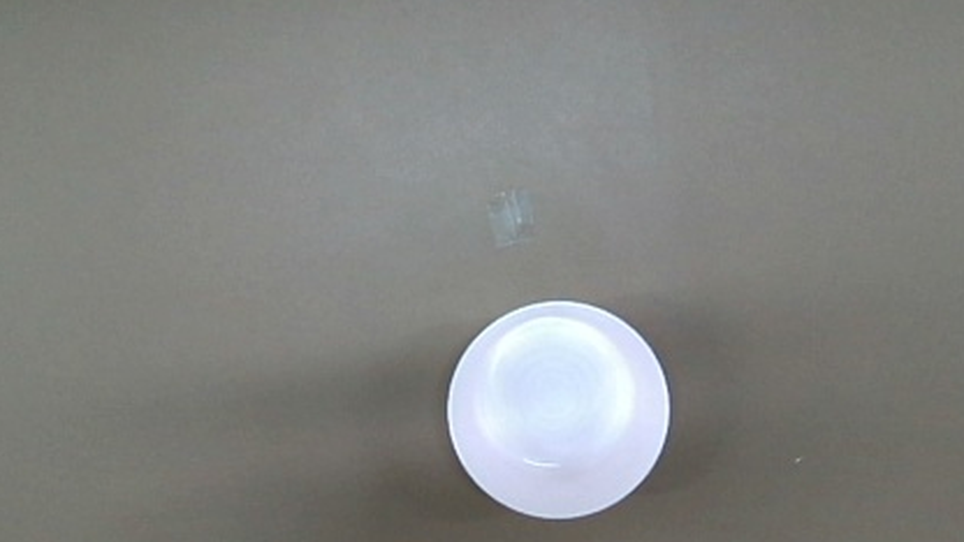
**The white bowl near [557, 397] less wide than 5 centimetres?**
No

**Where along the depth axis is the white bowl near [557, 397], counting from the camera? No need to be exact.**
~53 centimetres

